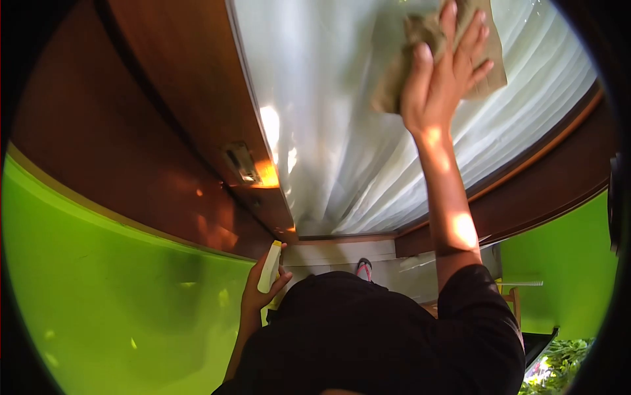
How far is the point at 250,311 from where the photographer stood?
33.2 centimetres

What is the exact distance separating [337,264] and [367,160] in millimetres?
980

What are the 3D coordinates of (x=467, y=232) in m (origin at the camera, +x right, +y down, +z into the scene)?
(0.233, 0.041, 0.242)

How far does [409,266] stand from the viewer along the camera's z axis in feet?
4.009

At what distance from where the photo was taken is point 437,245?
0.287 meters

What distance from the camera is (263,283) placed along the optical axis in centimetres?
33.0

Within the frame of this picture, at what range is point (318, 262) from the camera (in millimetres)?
1349

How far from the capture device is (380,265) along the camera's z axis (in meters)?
1.312

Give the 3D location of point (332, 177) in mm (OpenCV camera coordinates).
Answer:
(58, -86, 636)

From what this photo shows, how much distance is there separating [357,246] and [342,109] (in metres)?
1.169

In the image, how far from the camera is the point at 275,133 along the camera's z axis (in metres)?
0.362

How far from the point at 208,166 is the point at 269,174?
4.69 inches

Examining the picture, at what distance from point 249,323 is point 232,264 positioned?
18.40 inches

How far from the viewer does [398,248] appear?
1.350 meters

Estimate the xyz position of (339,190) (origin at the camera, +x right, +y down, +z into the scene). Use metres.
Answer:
(0.122, -0.069, 0.980)

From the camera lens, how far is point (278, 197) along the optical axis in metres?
0.496
